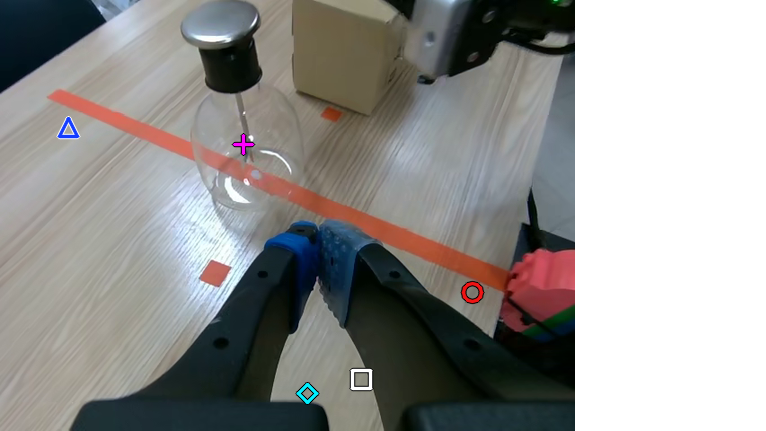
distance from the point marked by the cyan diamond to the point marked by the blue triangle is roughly 38.0 centimetres
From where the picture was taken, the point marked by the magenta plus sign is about 26.6 centimetres away.
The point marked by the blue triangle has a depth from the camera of 39.6 centimetres.
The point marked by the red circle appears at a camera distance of 27.2 centimetres.
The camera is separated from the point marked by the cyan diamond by 23.9 centimetres.
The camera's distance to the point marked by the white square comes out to 24.2 centimetres.
